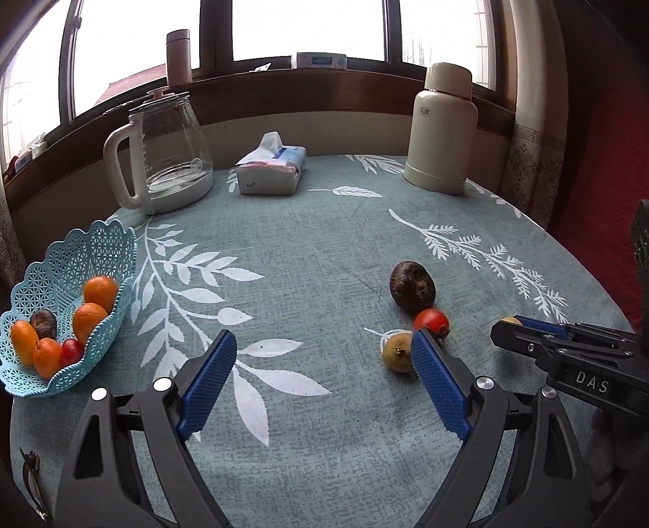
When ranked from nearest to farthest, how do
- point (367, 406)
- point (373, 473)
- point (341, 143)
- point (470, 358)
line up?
point (373, 473) < point (367, 406) < point (470, 358) < point (341, 143)

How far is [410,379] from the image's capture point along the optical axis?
0.148 metres

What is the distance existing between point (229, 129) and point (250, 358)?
537 millimetres

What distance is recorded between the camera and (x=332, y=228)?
11.25 inches

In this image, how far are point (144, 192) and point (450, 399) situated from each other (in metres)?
0.432

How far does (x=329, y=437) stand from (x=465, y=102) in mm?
480

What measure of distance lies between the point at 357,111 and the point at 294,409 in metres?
0.645

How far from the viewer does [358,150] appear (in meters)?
0.603

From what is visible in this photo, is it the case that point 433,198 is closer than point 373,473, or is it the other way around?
point 373,473

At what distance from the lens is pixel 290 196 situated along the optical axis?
36.3 centimetres

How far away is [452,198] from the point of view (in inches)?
14.54

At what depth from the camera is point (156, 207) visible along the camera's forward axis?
334 millimetres

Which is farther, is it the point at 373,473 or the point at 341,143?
the point at 341,143

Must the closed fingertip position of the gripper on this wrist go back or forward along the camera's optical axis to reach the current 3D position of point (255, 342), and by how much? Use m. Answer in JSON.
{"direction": "forward", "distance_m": 0.041}

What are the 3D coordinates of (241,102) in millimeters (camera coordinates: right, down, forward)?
(-187, -380, 466)

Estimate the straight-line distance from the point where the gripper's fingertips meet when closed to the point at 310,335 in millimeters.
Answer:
51

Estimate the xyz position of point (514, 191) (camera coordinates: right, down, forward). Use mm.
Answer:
(754, -296, 732)

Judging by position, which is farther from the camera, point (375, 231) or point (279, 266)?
point (375, 231)

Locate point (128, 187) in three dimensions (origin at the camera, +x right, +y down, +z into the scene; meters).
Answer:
(-0.496, -0.202, 0.475)

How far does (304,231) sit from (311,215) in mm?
33

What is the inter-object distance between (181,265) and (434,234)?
0.951 ft

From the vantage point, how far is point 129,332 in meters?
0.167

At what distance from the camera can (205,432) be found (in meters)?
0.115

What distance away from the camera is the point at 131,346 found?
15.6 centimetres

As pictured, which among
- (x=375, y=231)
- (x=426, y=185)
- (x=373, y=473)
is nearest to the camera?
(x=373, y=473)

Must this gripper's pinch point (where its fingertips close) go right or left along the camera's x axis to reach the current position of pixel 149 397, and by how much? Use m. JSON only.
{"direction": "left", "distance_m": 0.053}

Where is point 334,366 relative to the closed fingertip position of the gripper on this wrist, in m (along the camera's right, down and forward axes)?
(0.008, 0.032, 0.028)
